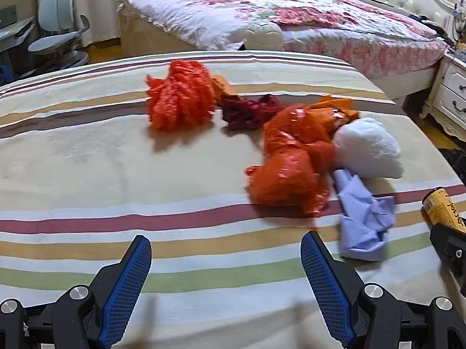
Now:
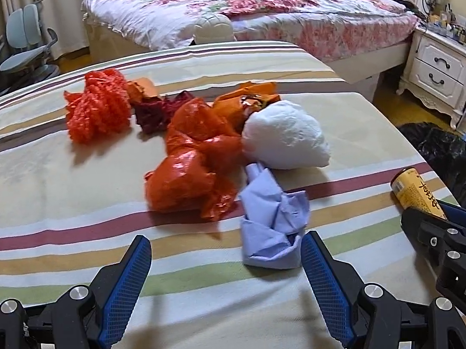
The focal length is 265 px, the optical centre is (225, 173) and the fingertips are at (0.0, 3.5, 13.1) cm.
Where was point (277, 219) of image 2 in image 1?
[368, 218]
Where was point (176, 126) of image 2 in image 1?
[279, 127]
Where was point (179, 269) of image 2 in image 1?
[284, 259]
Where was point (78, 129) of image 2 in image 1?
[166, 115]
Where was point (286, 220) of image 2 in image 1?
[376, 220]
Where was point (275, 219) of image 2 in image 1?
[367, 218]
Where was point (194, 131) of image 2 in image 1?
[300, 134]
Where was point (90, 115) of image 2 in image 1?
[178, 103]
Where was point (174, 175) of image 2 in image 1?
[291, 172]
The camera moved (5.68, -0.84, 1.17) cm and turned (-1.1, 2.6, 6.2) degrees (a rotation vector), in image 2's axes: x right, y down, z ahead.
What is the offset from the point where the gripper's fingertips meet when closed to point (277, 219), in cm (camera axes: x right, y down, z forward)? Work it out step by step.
Match in image 1: (368, 218)
Lens distortion: too large to triangulate
Estimated depth ~ 13.5 cm
Right of the camera = (x - centre x) * depth / focal length = (277 - 225) * 13.5 / 265 = 2.6 cm
Down from the camera = (y - centre y) * depth / focal length = (219 - 173) * 13.5 / 265 = 2.3 cm
From the fingertips = (right, down, depth) - fingertips = (2.6, 2.3, 13.5) - (0.0, 3.5, 13.1) = (2.6, -1.2, 0.4) cm
If I closed now, would that point be between the fingertips? maybe
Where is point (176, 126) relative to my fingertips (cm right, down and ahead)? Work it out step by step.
Match in image 1: (279, 127)
Lens distortion: small
Without the rotation = (279, 127) rotated by (1.1, -2.6, -6.2) degrees = (261, 117)
Parallax in x = 261 - 176 = 85 px
Pixels from centre = 261 - 225 = 36 px
Depth = (focal length * move right - pixels from centre * move ahead) / parallax = (265 * 5.68 - 36 * 1.17) / 85 = (1505.2 - 42.12) / 85 = 1463.08 / 85 = 17.2 cm
Right of the camera = (x - centre x) * depth / focal length = (176 - 225) * 17.2 / 265 = -3.2 cm
Down from the camera = (y - centre y) * depth / focal length = (126 - 173) * 17.2 / 265 = -3.1 cm
From the fingertips = (right, down, depth) - fingertips = (-3.2, -3.1, 17.2) - (0.0, 3.5, 13.1) = (-3.2, -6.6, 4.1) cm
If I closed now, would that point be between the fingertips? no
